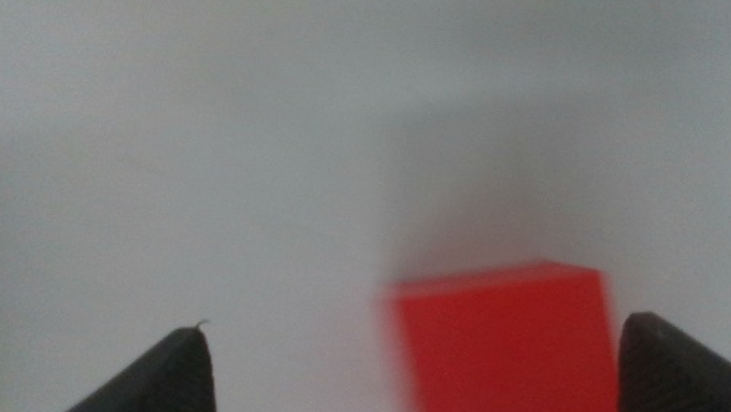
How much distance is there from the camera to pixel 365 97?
0.193m

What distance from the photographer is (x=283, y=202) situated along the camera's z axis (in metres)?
0.193

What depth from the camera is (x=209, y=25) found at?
19.2 centimetres

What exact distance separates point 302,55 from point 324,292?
0.069 meters

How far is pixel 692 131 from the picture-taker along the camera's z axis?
195 millimetres

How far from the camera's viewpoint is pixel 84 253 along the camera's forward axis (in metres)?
0.193

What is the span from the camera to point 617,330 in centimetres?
19.4

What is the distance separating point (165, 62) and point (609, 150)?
131 mm

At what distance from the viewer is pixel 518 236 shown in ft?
0.636

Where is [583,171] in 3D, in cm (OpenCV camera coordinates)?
(6.5, -1.0, 19.5)

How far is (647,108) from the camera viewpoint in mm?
195

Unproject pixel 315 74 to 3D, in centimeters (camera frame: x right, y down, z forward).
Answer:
(-1.4, -3.8, 19.3)

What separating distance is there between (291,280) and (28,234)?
0.244 feet

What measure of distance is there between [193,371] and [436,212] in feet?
0.329
